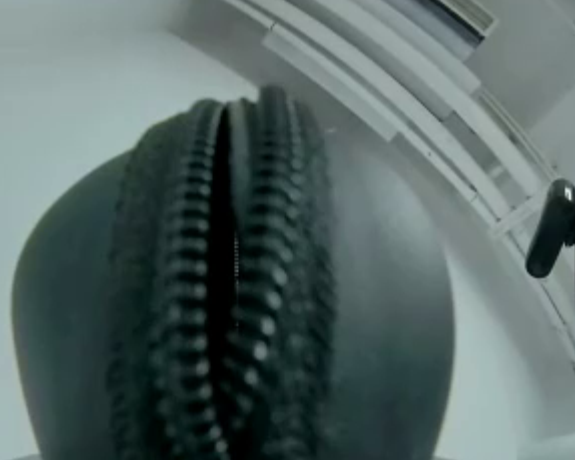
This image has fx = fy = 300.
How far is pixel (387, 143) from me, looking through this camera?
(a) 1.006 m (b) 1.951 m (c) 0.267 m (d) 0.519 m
b
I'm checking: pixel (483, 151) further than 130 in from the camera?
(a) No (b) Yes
a
